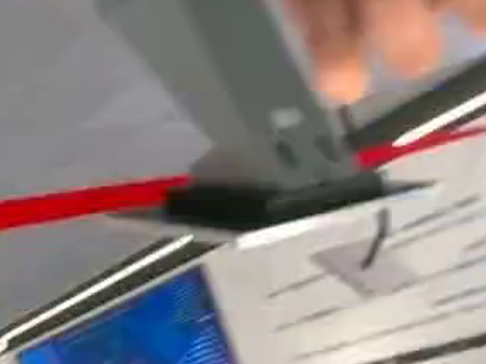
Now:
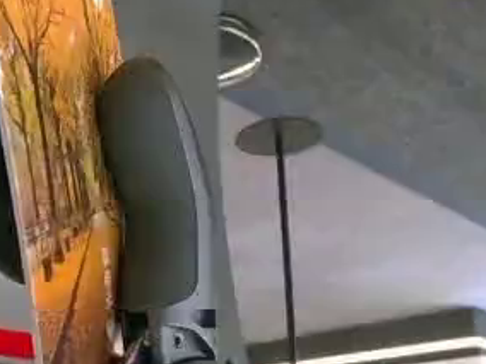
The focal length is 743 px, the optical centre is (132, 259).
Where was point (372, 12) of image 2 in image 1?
out of view
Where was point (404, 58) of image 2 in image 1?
out of view
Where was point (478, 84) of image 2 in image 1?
out of view
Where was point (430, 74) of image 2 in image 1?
out of view
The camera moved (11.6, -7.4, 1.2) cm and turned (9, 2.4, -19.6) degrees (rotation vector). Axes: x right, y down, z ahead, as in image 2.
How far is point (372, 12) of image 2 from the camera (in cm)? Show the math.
Same point in image 1: out of view, so can't triangulate
Depth ≈ 180.6 cm
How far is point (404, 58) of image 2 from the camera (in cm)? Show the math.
Same point in image 1: out of view, so can't triangulate
Depth ≈ 201.8 cm
